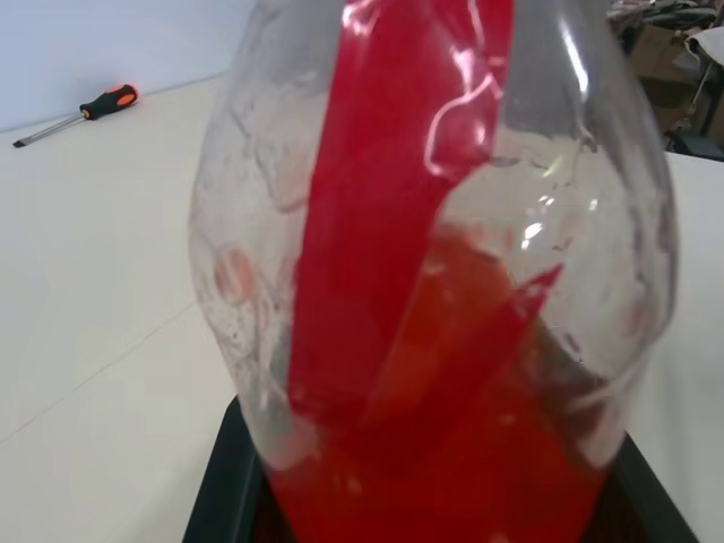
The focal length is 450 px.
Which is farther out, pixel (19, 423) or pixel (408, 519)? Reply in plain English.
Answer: It would be pixel (19, 423).
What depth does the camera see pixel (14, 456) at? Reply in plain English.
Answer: Around 19.8 centimeters.
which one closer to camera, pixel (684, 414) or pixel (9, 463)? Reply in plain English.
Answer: Looks like pixel (9, 463).
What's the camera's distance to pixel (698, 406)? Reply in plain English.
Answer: About 23.3 centimeters from the camera.
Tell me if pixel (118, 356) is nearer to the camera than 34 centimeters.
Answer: Yes.
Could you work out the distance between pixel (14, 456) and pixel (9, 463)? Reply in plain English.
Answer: They're about 0.3 centimeters apart.
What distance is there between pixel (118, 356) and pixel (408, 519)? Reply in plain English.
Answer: About 21.7 centimeters, straight-line.
